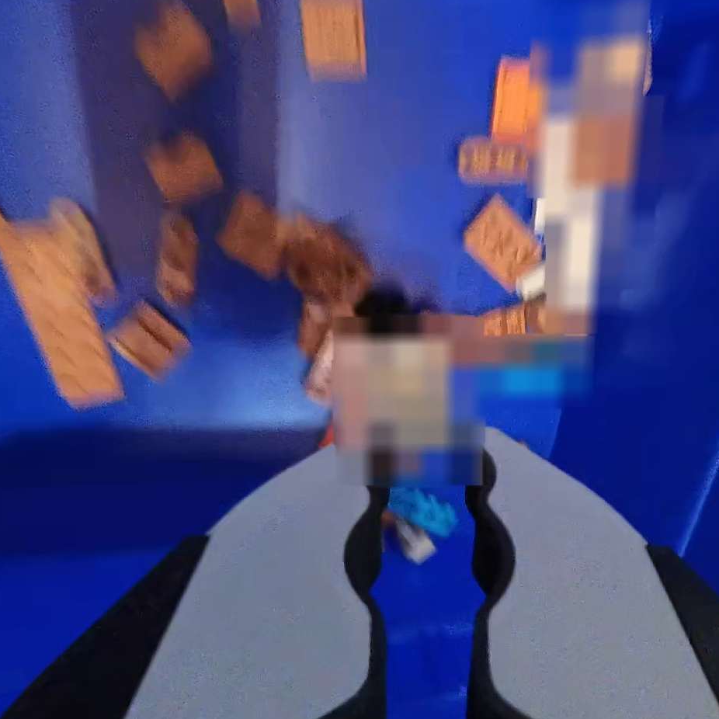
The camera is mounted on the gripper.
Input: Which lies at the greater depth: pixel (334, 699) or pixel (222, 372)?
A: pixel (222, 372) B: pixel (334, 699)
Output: A
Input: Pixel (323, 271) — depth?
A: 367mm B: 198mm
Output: B
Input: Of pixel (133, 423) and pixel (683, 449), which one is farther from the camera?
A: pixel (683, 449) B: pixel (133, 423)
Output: B
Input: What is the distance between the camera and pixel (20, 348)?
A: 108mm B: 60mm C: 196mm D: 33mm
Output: C
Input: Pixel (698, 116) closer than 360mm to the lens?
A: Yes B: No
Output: A
